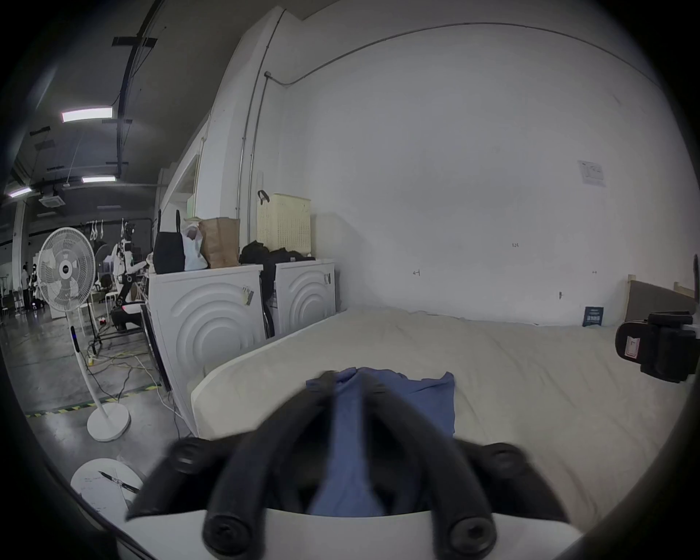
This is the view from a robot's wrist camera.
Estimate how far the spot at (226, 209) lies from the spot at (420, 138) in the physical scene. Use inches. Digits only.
66.5
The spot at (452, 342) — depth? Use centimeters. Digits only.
79.1
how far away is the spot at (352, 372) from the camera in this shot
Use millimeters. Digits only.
599
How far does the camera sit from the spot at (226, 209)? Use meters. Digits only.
1.582
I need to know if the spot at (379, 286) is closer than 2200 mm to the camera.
yes
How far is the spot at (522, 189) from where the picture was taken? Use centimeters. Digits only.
88.3
